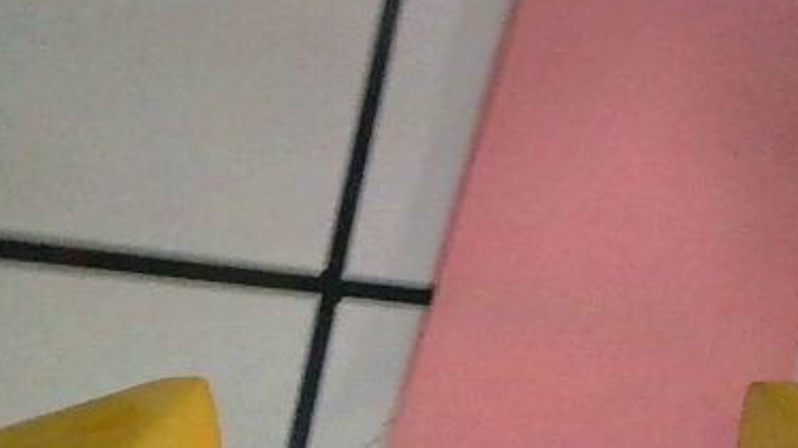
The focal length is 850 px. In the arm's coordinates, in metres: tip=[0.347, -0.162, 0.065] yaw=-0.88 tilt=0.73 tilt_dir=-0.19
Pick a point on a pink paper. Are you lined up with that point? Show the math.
Pink paper: pixel (634, 246)
Going straight down, the gripper lands at: (285, 314)
Offset right in the image ≈ 0.078 m
Offset up in the image ≈ 0.004 m
Image right, in the arm's axes = (cos(yaw), sin(yaw)) = (cos(-0.88), sin(-0.88)) = (0.637, -0.771)
Image up, in the arm's axes = (-sin(yaw), cos(yaw)) = (0.771, 0.637)
Move = offset right × image right + offset up × image up = 0.078 × (0.637, -0.771) + 0.004 × (0.771, 0.637) = (0.053, -0.058) m
Target = tip + move = (0.347, -0.162) + (0.053, -0.058) = (0.400, -0.220) m
Distance to move = √(0.053² + (-0.058)²) = 0.079 m
Lined up (within 0.02 m)? 0.079 ≥ 0.02, so no
